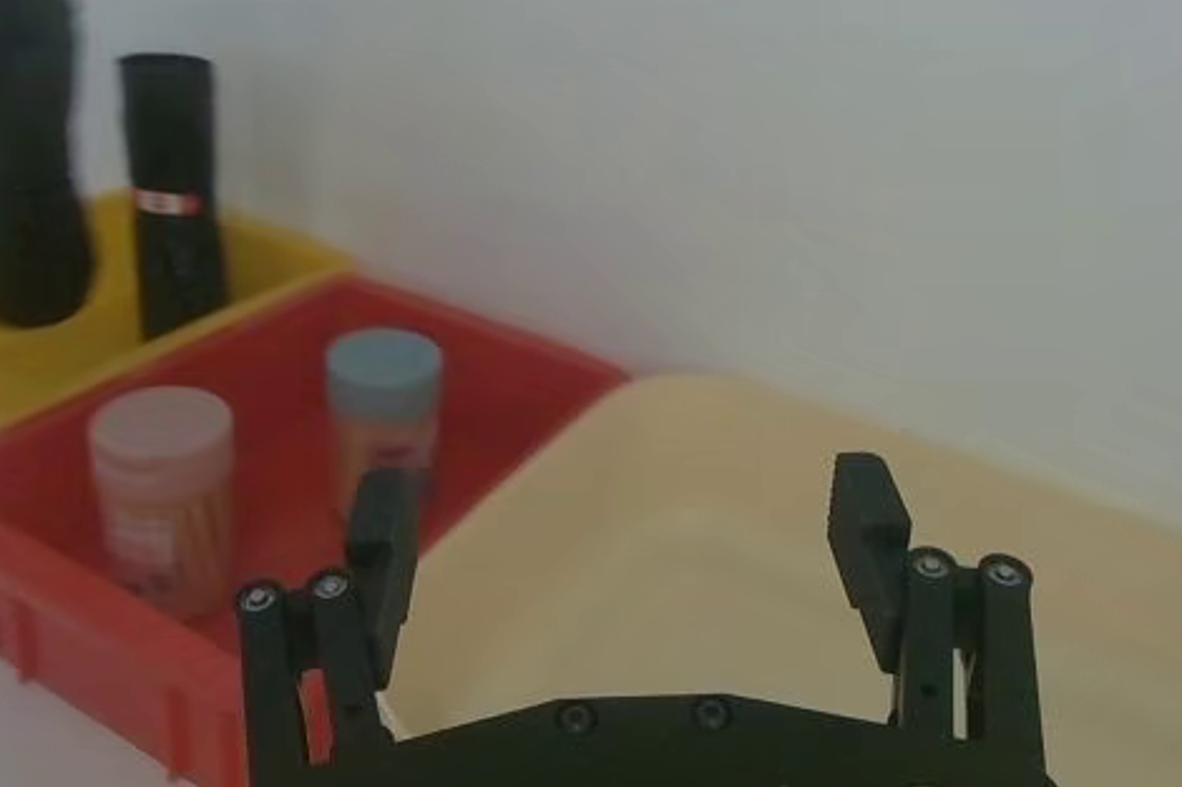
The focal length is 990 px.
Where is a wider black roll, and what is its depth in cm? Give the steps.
Position in the image: (167, 116)
Endpoints: (134, 196), (212, 190)
Apparent size = sqrt((212 - 134)**2 + (196 - 190)**2) = 78 px
Real size ~ 3.8 cm
Depth = focal length * real size / apparent size = 990 * 3.8 / 78 = 48.2 cm
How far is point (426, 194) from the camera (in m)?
0.517
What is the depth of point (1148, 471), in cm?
38.4
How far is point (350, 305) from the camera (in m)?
0.515
